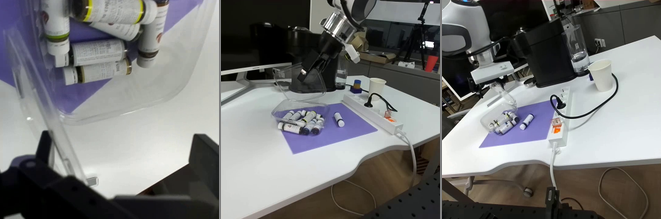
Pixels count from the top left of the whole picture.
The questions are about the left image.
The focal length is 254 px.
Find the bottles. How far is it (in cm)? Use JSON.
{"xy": [97, 51], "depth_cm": 25.9}
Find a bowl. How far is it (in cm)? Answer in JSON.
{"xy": [161, 86], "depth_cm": 36.4}
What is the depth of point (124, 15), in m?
0.22
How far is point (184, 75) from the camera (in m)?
0.36
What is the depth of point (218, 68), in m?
0.36
